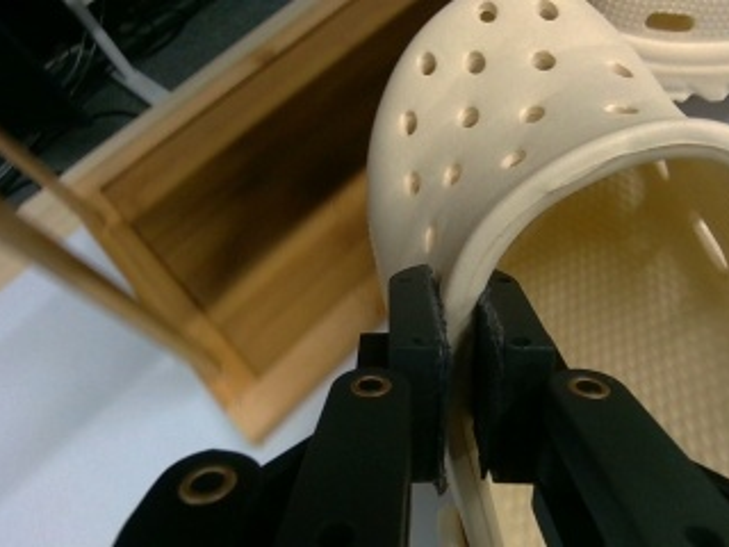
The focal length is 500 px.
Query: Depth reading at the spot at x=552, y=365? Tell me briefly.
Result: 7.3 centimeters or so.
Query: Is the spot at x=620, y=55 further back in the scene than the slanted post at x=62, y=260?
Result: no
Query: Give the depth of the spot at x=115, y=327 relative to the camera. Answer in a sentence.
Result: I'd say 27.7 centimeters.
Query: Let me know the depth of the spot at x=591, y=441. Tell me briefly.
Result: 5.7 centimeters, roughly.
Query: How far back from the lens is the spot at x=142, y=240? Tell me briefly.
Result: 29.5 centimeters from the camera.
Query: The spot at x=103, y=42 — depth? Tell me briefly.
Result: Depth: 164.1 centimeters.
